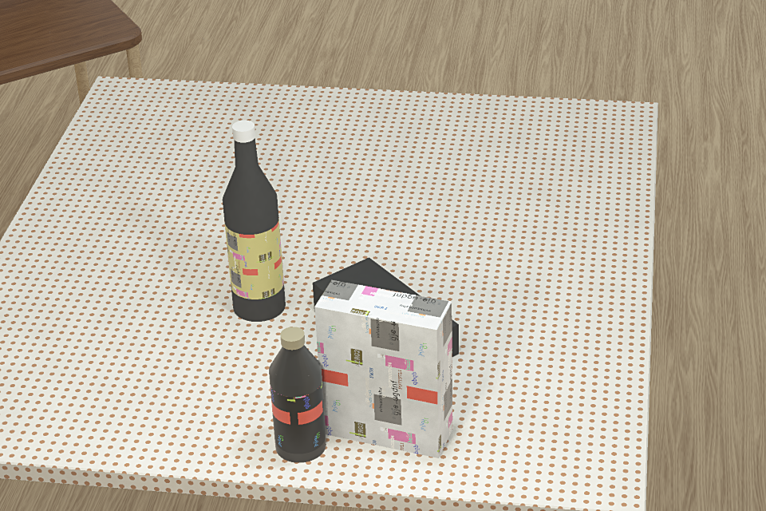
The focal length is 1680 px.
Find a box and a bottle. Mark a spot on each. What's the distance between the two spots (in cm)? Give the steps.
Box: at (385, 367), depth ≈ 209.0 cm
Bottle: at (253, 234), depth ≈ 231.1 cm
Offset across the image ≈ 24.8 cm
Depth offset = 231.1 − 209.0 = 22.1 cm
Straight-line distance = √(offset across the image² + depth offset²) = √(24.8² + 22.1²) = 33.2 cm
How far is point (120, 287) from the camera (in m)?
2.477
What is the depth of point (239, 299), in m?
2.385
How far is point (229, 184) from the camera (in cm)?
230.2
